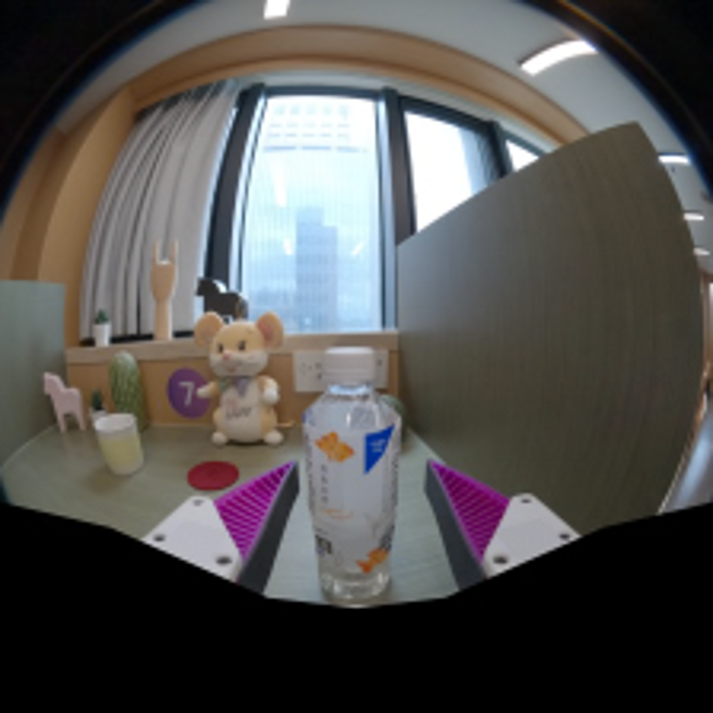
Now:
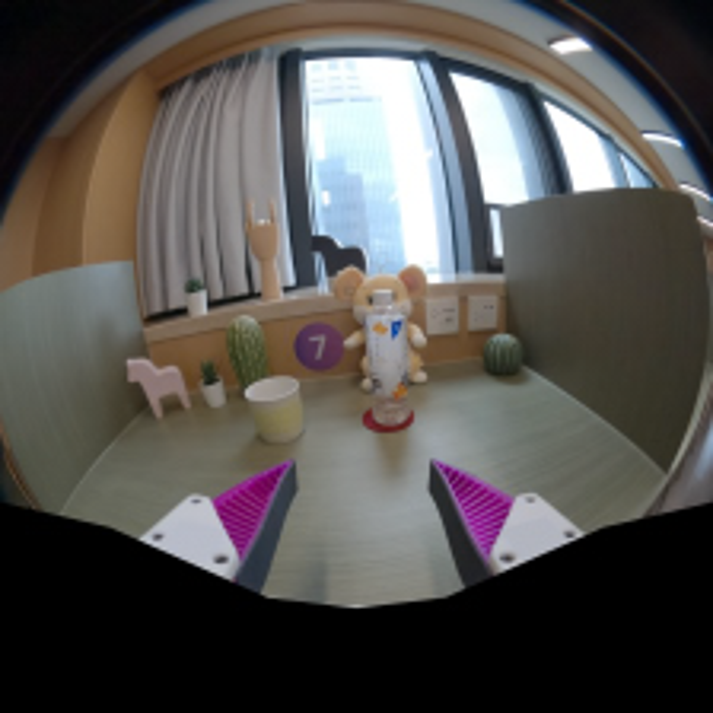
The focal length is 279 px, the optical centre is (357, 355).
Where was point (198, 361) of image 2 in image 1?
[93, 388]
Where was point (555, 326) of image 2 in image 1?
[441, 385]
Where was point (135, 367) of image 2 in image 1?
[48, 381]
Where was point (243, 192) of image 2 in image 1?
[168, 231]
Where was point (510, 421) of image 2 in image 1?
hidden
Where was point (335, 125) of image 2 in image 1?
[276, 168]
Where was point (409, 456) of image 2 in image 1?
hidden
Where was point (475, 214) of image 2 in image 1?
hidden
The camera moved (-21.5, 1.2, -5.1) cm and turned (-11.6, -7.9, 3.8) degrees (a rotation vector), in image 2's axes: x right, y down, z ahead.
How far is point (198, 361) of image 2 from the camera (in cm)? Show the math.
Same point in image 1: (93, 388)
Lens distortion: too large to triangulate
Depth by eye ≈ 64.9 cm
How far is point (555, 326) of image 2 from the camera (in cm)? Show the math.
Same point in image 1: (441, 385)
Lens distortion: too large to triangulate
Depth by eye ≈ 46.8 cm
